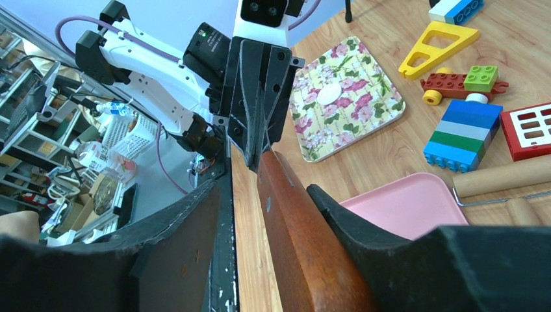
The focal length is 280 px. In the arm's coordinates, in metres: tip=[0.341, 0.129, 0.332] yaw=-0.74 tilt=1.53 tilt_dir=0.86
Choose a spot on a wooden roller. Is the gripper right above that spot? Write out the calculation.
Wooden roller: pixel (527, 172)
Going straight down, the gripper lands at: (400, 291)
Offset right in the image ≈ 0.178 m
Offset up in the image ≈ 0.104 m
Image right, in the arm's axes = (cos(yaw), sin(yaw)) = (cos(-0.74), sin(-0.74)) = (0.738, -0.674)
Image up, in the arm's axes = (-sin(yaw), cos(yaw)) = (0.674, 0.738)
Move = offset right × image right + offset up × image up = 0.178 × (0.738, -0.674) + 0.104 × (0.674, 0.738) = (0.201, -0.043) m
Goal = tip + move = (0.341, 0.129) + (0.201, -0.043) = (0.542, 0.086) m
Length of the move = √(0.201² + (-0.043)²) = 0.206 m
Lined up (within 0.02 m)? 0.206 ≥ 0.02, so no
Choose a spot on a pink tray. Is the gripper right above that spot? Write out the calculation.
Pink tray: pixel (410, 206)
Going straight down, the gripper lands at: (400, 291)
Offset right in the image ≈ 0.043 m
Offset up in the image ≈ 0.111 m
Image right, in the arm's axes = (cos(yaw), sin(yaw)) = (cos(-0.74), sin(-0.74)) = (0.738, -0.674)
Image up, in the arm's axes = (-sin(yaw), cos(yaw)) = (0.674, 0.738)
Move = offset right × image right + offset up × image up = 0.043 × (0.738, -0.674) + 0.111 × (0.674, 0.738) = (0.107, 0.053) m
Goal = tip + move = (0.341, 0.129) + (0.107, 0.053) = (0.448, 0.182) m
Length of the move = √(0.107² + 0.053²) = 0.119 m
Lined up (within 0.02 m)? 0.119 ≥ 0.02, so no
